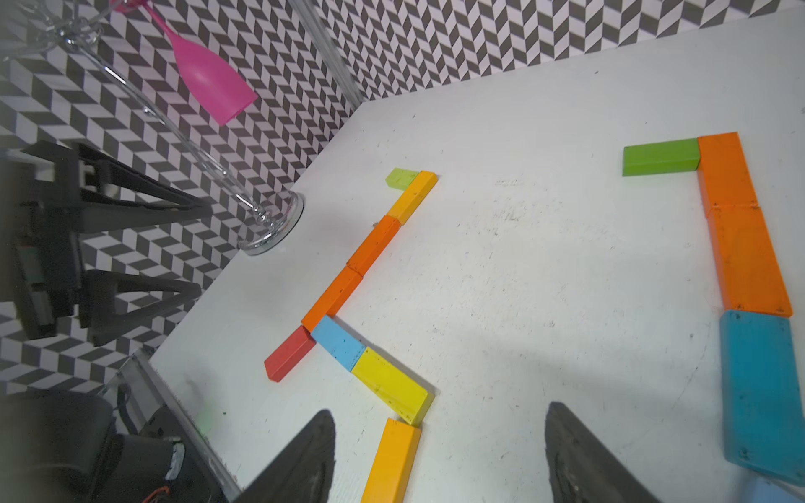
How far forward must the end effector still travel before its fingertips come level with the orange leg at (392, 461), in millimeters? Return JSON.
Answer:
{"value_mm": 70}
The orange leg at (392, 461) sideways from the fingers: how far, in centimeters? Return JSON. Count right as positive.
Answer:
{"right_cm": -3}
